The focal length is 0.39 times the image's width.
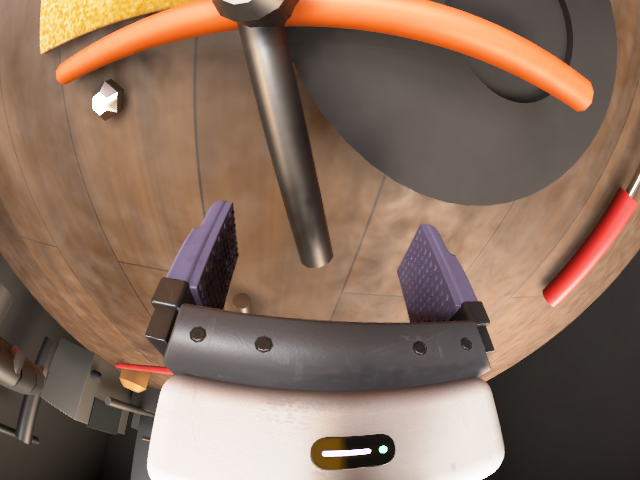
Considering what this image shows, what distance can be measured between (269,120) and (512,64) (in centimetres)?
10.8

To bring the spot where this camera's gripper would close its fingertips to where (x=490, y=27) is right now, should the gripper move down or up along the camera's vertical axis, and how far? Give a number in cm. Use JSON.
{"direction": "up", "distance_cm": 8.3}

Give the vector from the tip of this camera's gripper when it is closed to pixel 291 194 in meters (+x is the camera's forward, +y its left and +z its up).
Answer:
(-0.017, 0.016, 0.021)

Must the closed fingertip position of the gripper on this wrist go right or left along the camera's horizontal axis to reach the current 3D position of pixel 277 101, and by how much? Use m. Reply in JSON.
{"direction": "left", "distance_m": 0.020}

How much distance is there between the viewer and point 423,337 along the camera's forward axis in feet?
0.216

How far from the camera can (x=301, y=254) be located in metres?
0.138

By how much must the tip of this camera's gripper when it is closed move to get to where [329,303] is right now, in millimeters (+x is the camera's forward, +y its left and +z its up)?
(157, -8, -75)

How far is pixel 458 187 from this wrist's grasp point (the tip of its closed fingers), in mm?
96

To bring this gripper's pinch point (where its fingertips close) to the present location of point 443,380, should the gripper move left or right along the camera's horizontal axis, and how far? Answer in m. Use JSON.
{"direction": "right", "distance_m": 0.032}

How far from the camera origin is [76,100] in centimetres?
11.2

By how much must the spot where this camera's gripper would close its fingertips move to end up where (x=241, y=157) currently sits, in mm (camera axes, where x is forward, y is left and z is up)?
(34, 59, 59)

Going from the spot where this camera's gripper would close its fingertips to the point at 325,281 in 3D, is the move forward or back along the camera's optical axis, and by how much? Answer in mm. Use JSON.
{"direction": "forward", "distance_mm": 128}

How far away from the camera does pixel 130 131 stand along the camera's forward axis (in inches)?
5.56

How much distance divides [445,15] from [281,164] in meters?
0.095

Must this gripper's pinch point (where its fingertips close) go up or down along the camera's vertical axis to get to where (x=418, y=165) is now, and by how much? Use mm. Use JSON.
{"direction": "up", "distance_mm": 44}

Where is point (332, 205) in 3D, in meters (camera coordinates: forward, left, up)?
(0.195, -0.010, 0.027)

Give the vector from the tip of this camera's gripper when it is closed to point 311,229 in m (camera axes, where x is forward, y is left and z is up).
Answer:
(-0.006, 0.007, 0.005)

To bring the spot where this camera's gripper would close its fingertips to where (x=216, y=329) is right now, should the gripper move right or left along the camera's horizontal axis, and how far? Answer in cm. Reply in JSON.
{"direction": "left", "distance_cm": 3.0}

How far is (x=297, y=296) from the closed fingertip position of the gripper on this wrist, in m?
0.163

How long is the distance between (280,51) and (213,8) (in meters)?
0.039
